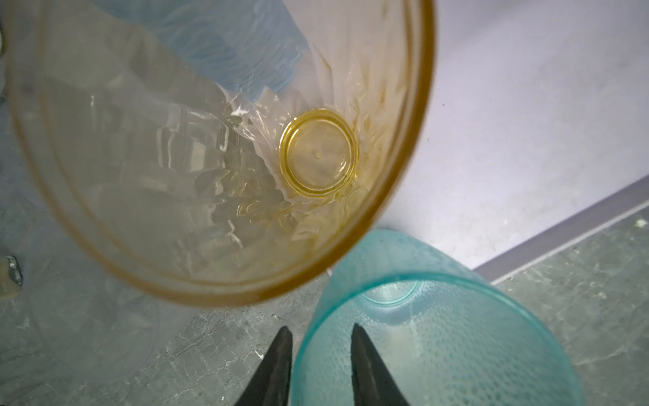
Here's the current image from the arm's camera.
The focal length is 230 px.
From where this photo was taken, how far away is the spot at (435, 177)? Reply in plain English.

The estimated depth of the spot at (435, 177) from the camera is 16.3 cm.

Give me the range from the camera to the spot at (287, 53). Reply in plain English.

Along the camera's viewing axis, the spot at (287, 53) is 17.3 cm out.

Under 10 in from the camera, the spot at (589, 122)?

Yes.

